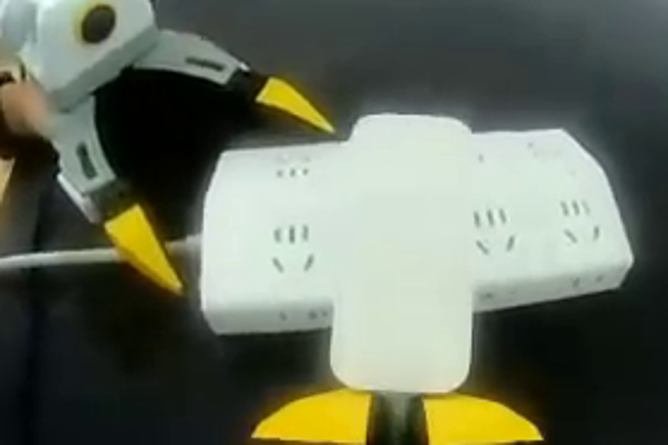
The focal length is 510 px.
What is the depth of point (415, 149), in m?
0.123
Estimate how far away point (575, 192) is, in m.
0.242
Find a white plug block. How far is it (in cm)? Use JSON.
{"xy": [403, 247], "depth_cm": 11.5}
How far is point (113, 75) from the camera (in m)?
0.250
